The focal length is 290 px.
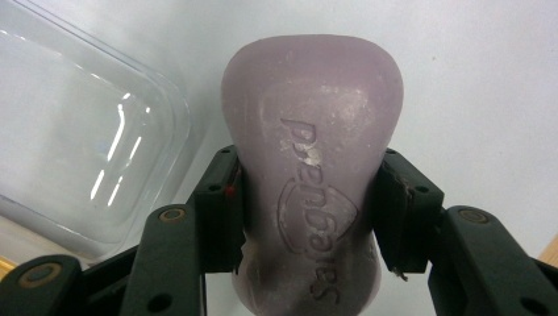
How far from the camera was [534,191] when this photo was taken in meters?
0.15

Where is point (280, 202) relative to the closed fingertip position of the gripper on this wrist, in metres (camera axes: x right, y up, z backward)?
(-0.009, -0.005, 0.033)

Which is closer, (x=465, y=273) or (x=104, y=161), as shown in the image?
(x=465, y=273)

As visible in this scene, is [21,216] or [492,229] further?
[21,216]

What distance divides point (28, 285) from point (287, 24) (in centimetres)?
12.5

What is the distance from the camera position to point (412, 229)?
0.07 meters

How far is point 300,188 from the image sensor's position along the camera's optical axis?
0.08 m

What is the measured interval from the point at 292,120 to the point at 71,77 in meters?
0.12

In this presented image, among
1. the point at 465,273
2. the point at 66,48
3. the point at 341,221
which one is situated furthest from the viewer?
the point at 66,48

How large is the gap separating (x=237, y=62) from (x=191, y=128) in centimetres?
6.9

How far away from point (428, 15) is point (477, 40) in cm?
2.6

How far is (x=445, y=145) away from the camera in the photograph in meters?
0.14

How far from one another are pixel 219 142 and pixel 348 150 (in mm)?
81

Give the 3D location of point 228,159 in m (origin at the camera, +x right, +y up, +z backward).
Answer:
(-0.016, -0.001, -0.092)

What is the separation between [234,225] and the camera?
80 millimetres

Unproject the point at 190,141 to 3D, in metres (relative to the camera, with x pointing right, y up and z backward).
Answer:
(-0.044, 0.008, -0.142)

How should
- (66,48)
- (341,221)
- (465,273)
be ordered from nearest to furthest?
1. (465,273)
2. (341,221)
3. (66,48)

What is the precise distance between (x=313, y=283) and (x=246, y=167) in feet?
0.13

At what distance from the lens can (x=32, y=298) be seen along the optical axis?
0.162 ft

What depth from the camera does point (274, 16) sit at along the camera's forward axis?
0.13m

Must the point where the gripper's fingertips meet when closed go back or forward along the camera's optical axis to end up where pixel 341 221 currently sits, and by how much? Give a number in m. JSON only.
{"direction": "back", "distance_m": 0.032}

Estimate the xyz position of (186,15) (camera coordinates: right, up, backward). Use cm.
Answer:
(-4.2, 6.5, -12.9)

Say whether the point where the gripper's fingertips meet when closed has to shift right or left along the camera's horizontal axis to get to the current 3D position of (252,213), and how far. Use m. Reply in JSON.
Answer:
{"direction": "left", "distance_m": 0.018}

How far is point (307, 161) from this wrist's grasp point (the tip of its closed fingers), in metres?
0.04

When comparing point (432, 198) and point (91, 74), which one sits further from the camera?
point (91, 74)

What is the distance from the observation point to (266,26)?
0.428 ft

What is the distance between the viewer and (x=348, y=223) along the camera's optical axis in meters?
0.08
